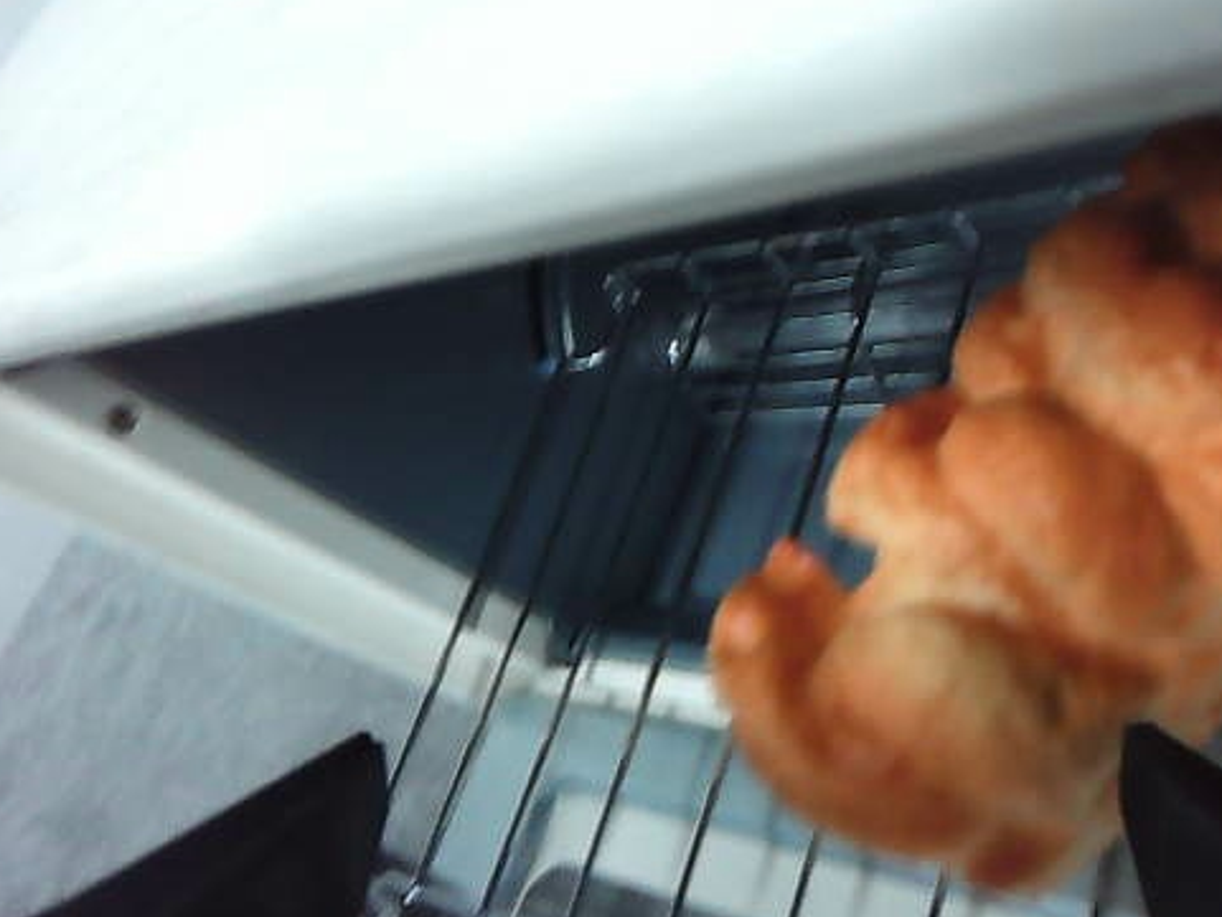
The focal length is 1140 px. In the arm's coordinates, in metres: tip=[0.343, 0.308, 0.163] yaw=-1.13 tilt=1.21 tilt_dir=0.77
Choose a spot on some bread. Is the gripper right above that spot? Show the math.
Bread: at (1202, 394)
Where the gripper would land: (846, 818)
Gap right in the image ≈ 0.053 m
Gap up in the image ≈ 0.032 m
Image right, in the arm's axes = (cos(yaw), sin(yaw)) = (cos(-1.13), sin(-1.13)) = (0.427, -0.904)
Image up, in the arm's axes = (-sin(yaw), cos(yaw)) = (0.904, 0.427)
Move = gap right × image right + gap up × image up = 0.053 × (0.427, -0.904) + 0.032 × (0.904, 0.427) = (0.052, -0.034) m
New position = tip + move = (0.343, 0.308) + (0.052, -0.034) = (0.395, 0.274) m
Length of the move = √(0.052² + (-0.034)²) = 0.062 m
Lined up (within 0.02 m)? 0.062 ≥ 0.02, so no
